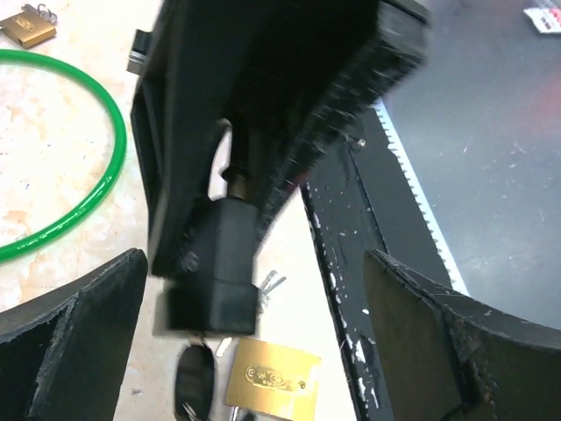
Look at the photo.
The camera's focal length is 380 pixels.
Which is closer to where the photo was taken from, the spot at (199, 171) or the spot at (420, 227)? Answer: the spot at (199, 171)
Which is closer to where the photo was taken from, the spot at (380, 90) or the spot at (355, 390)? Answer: the spot at (380, 90)
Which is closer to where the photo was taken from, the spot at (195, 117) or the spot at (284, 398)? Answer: the spot at (195, 117)
